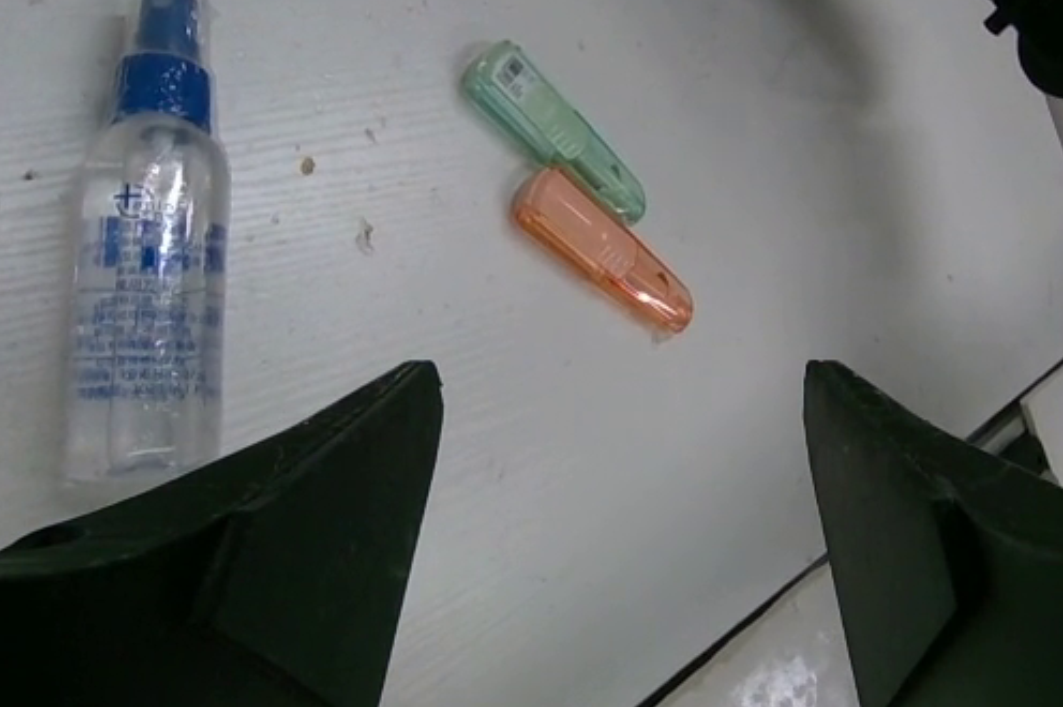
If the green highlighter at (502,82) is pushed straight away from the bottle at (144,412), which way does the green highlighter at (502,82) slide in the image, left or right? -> Right.
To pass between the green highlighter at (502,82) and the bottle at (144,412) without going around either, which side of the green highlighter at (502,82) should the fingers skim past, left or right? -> Left.
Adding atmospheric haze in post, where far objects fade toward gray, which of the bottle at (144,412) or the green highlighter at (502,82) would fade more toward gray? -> The green highlighter.
